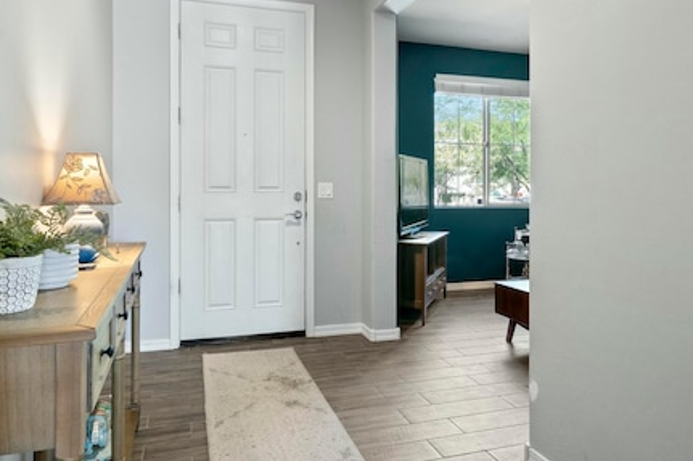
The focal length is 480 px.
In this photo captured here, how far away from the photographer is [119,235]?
319cm

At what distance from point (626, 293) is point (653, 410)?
341 mm

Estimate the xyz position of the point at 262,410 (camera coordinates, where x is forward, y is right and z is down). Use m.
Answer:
(2.45, -0.43, 0.90)

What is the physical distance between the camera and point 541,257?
6.34 ft

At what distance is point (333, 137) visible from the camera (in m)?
3.64

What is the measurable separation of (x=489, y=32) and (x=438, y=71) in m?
0.67

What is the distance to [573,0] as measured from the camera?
1.68 m

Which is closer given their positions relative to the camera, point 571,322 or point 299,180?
point 571,322

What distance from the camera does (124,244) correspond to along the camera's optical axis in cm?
232

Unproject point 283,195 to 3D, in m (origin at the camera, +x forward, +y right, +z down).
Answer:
(3.58, -0.48, -0.28)

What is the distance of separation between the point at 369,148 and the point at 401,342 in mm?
1466

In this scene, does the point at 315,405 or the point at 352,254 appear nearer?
the point at 315,405

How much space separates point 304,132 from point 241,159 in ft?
1.71

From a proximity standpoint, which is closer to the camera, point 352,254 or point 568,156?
point 568,156

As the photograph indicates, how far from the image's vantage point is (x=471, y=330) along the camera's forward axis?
13.1ft

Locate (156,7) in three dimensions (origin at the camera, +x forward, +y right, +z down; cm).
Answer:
(315, -133, -156)

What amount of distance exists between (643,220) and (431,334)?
2.51 metres

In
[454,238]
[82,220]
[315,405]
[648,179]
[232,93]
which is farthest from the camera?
[454,238]

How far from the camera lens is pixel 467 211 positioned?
5.55 m

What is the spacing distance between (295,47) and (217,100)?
0.72m

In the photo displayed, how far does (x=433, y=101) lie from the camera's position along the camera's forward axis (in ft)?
17.4

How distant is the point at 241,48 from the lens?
3.37 metres

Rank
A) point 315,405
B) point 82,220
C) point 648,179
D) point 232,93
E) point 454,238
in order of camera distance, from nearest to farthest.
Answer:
point 648,179 → point 82,220 → point 315,405 → point 232,93 → point 454,238
